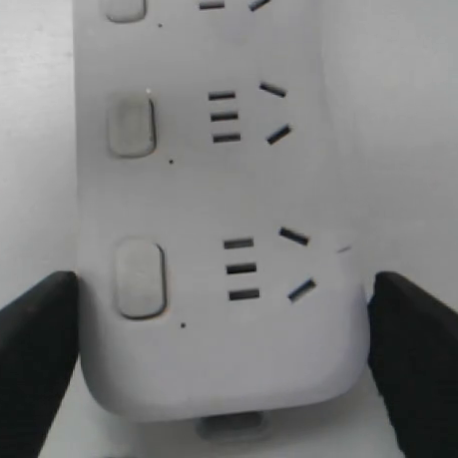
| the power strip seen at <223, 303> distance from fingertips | 0.4 inches |
